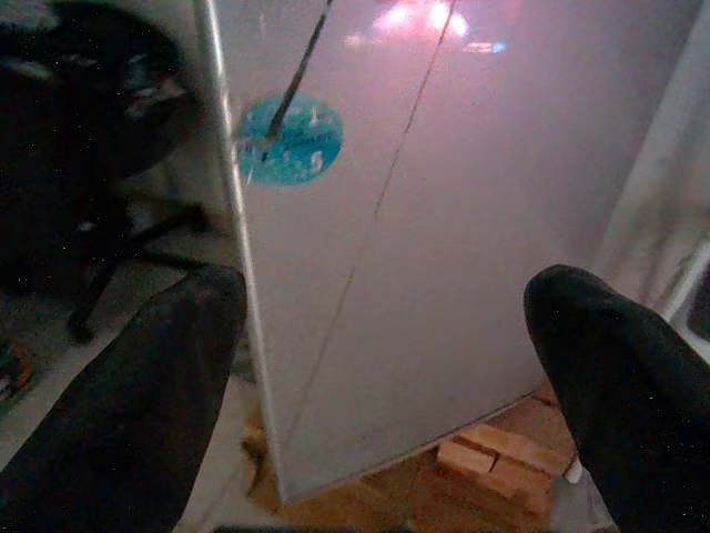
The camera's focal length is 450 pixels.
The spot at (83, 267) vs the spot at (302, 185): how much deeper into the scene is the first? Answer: About 61.6 cm.
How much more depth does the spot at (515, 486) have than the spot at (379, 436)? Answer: Roughly 21.3 cm.
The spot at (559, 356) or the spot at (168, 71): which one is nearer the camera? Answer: The spot at (559, 356) sits closer.
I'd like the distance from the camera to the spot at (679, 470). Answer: Somewhere near 6.0 cm.
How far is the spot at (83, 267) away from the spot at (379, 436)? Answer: ~70.8 cm
